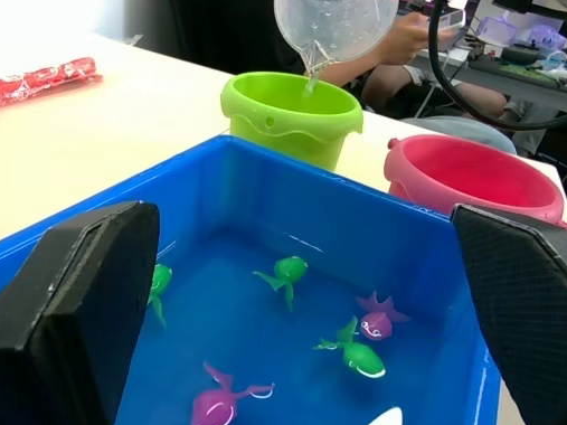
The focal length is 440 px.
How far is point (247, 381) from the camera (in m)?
0.210
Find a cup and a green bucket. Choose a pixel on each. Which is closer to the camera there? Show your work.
Cup: at (337, 11), depth ≈ 34.9 cm
Green bucket: at (292, 114), depth ≈ 30.9 cm
Depths: 30.9 < 34.9
Closer: green bucket
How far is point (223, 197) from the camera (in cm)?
29.6
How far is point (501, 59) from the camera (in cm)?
108.8
